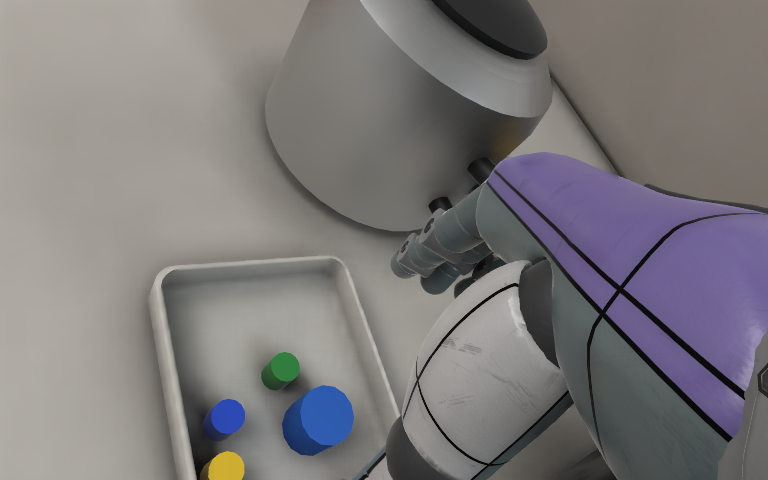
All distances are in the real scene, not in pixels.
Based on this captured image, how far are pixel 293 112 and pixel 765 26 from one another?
48.4cm

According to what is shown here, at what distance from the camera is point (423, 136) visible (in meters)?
0.251

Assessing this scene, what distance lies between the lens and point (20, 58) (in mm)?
255

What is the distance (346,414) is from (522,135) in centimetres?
17.9

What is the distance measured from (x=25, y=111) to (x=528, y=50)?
259 mm

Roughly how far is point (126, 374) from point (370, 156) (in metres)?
0.159

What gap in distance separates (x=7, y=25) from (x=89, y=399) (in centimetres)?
21.3

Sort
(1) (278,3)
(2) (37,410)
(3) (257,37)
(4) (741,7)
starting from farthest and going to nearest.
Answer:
(4) (741,7)
(1) (278,3)
(3) (257,37)
(2) (37,410)

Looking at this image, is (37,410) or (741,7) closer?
(37,410)

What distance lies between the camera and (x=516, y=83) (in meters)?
0.251

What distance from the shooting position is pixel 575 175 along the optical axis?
103 mm

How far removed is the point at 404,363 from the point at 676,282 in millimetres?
229

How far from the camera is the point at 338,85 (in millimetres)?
251

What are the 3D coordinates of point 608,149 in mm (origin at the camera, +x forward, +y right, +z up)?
(597, 280, 113)

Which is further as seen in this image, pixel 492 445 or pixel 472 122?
pixel 472 122

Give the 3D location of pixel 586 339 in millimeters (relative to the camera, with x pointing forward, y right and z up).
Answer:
(69, 29, -14)

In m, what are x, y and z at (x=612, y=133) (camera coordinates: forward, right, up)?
(0.591, 0.282, 0.131)

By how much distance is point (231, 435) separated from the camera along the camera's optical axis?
20.8 cm

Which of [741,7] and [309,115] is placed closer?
[309,115]

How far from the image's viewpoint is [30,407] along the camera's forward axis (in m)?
0.180

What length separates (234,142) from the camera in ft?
0.988

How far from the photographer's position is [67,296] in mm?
207

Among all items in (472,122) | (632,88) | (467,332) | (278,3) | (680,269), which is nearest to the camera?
(680,269)
